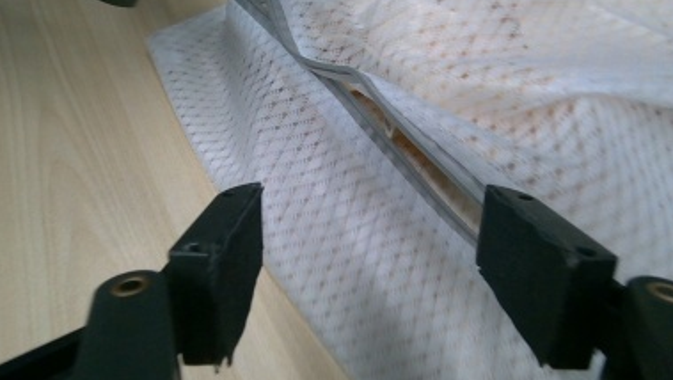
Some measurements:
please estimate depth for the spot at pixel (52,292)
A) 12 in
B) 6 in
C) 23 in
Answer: B) 6 in
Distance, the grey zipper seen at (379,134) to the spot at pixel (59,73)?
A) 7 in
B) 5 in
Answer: A) 7 in
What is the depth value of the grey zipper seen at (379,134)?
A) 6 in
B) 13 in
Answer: A) 6 in
